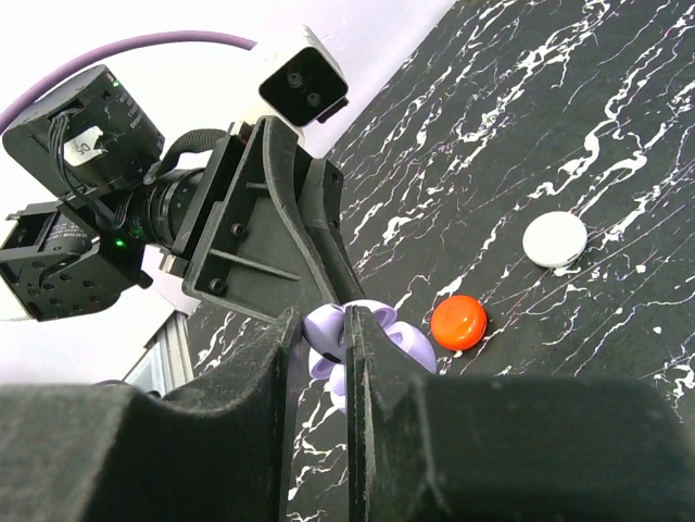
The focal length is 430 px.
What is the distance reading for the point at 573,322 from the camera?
12.76 inches

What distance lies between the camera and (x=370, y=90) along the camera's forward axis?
709mm

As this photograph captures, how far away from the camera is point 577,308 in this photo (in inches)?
12.89

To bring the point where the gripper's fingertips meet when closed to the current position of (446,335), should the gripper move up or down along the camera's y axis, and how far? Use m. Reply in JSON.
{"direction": "down", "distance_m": 0.043}

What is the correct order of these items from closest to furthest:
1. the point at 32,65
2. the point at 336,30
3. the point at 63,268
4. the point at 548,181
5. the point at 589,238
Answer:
the point at 63,268
the point at 589,238
the point at 548,181
the point at 32,65
the point at 336,30

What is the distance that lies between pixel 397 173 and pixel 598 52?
250 millimetres

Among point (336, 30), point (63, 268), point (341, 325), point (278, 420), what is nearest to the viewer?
point (278, 420)

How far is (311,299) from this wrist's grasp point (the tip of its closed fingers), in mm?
39

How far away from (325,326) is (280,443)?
0.063 m

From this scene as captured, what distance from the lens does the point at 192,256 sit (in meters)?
0.210

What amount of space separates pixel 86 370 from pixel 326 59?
2.495 feet

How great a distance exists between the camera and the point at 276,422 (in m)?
0.069

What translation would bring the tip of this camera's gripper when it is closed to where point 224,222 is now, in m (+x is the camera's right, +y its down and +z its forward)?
(-0.052, -0.038, 0.059)

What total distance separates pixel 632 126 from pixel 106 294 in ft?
1.461

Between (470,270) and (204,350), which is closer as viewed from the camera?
(470,270)

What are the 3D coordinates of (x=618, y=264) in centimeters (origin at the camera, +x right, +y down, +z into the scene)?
(20.7, 0.0, 32.4)

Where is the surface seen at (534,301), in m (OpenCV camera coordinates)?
(0.154, 0.030, 0.352)

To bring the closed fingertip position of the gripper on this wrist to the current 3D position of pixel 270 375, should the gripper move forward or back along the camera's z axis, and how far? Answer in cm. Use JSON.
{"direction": "back", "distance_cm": 6.5}

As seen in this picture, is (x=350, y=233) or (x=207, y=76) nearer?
(x=350, y=233)

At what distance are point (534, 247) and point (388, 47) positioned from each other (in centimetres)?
49.5

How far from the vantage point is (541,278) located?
14.09 inches

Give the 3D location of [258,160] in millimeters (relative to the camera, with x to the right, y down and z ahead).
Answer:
(-46, -53, 219)

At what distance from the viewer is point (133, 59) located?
1.858 ft

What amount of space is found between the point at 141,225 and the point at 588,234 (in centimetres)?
34.0

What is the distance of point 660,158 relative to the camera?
34.2cm

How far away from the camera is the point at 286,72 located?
233 millimetres

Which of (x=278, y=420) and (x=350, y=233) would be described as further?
(x=350, y=233)
